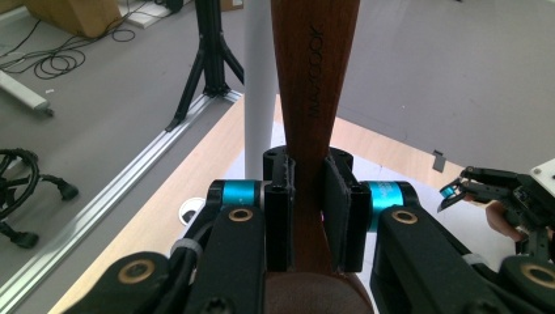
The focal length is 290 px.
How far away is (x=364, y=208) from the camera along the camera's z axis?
0.244ft

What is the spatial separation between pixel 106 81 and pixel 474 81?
7.422ft

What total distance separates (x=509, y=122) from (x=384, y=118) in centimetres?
79.1

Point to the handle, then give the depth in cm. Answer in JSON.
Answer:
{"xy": [314, 85], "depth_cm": 8.1}

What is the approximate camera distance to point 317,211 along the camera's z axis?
0.104 metres

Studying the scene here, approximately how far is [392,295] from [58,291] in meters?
1.212

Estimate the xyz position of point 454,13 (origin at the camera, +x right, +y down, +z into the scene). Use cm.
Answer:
(156.1, -126.5, 248.2)

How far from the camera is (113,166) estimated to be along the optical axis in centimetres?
120.9

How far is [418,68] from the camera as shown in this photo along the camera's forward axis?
1901mm

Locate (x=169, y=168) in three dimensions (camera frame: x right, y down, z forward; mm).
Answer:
(-474, 48, 1244)

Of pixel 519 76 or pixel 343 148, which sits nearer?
pixel 343 148

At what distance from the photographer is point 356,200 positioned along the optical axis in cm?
7.4

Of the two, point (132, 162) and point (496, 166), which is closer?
point (132, 162)

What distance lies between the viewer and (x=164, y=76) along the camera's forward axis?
1.579m

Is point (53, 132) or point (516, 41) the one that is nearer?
point (53, 132)

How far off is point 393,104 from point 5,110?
198.0 cm

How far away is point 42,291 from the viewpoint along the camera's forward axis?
0.921 metres

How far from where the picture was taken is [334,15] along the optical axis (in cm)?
7.2
